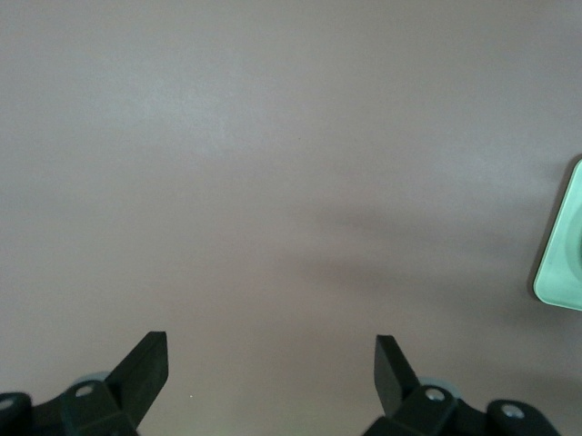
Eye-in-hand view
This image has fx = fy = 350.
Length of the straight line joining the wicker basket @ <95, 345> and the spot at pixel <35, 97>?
I don't see any wicker basket in this image.
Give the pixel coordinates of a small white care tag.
This image doesn't seem to have a small white care tag in it.
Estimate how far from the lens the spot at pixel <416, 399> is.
Approximately 4.3 inches.
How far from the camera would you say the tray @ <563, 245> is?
It's roughly 23.5 inches from the lens.
